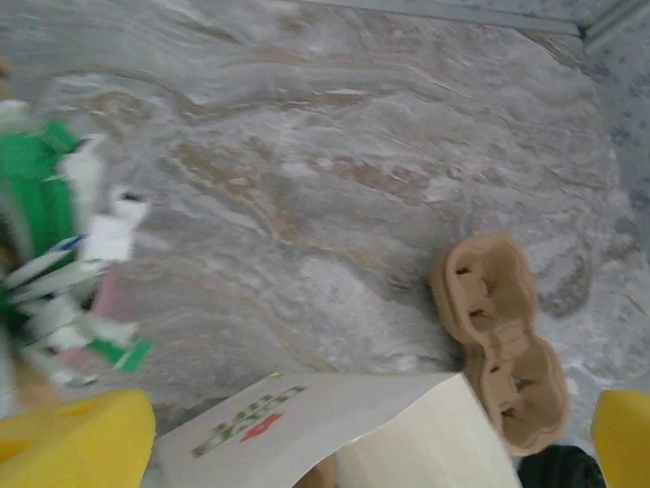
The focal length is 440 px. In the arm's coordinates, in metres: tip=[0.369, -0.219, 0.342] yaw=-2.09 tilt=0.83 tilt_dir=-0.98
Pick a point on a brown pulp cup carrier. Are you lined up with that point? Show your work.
Brown pulp cup carrier: pixel (481, 281)
Going straight down, the gripper lands at: (208, 383)
Gap right in the image ~ 0.272 m
Gap up in the image ~ 0.105 m
Image right, in the arm's axes = (cos(yaw), sin(yaw)) = (cos(-2.09), sin(-2.09)) = (-0.496, -0.868)
Image up, in the arm's axes = (-sin(yaw), cos(yaw)) = (0.868, -0.496)
Move = gap right * image right + gap up * image up = 0.272 * (-0.496, -0.868) + 0.105 * (0.868, -0.496) = (-0.044, -0.288) m
Target = tip + move = (0.369, -0.219) + (-0.044, -0.288) = (0.325, -0.507) m
Distance to move = sqrt((-0.044)**2 + (-0.288)**2) = 0.291 m
Lined up (within 0.02 m)? 0.291 >= 0.02, so no
